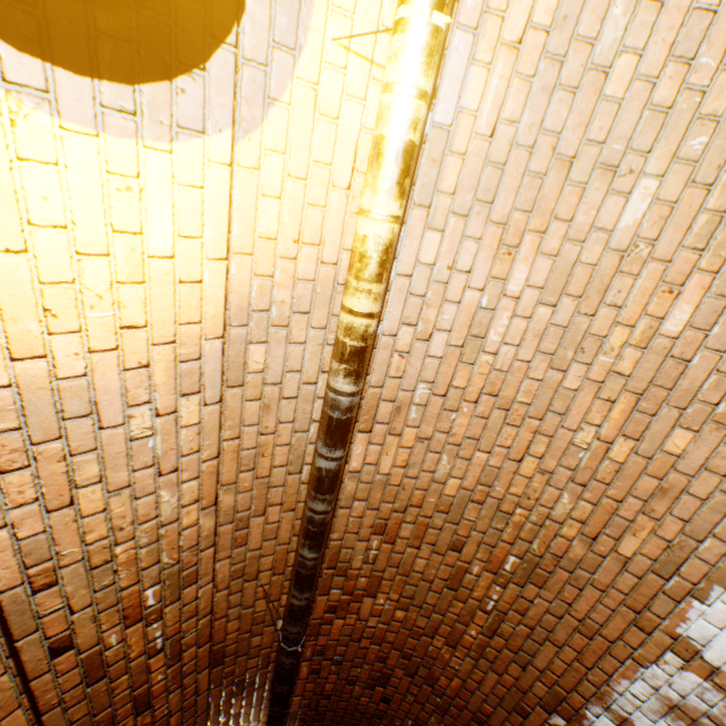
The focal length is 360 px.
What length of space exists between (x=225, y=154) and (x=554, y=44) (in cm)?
132

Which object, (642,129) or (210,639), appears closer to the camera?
(642,129)

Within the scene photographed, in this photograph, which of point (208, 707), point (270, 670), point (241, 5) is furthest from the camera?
point (270, 670)

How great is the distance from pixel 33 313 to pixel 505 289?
1837 mm

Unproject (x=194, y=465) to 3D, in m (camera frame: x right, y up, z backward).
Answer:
(-0.77, -0.47, -1.66)

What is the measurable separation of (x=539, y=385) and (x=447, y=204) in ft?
3.53

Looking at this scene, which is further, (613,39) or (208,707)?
(208,707)

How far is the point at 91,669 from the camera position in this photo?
181cm

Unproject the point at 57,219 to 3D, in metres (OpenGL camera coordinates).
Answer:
(-0.83, 0.39, -0.98)

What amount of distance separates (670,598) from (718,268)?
70.3 inches

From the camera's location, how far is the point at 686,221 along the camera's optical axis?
1.56 metres

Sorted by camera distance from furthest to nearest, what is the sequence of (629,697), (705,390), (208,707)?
(208,707), (629,697), (705,390)

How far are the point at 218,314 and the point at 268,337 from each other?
314mm

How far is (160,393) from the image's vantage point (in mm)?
1398

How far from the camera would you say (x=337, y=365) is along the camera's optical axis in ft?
4.61

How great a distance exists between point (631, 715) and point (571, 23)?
3737 millimetres

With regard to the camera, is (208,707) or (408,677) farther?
(408,677)

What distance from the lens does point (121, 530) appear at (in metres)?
1.56

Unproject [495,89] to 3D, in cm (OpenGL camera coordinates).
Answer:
(53, 110, -145)

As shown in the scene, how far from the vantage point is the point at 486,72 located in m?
1.42

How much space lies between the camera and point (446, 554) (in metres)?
2.60

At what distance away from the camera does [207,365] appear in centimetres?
148

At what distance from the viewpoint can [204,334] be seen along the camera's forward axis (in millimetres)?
1411
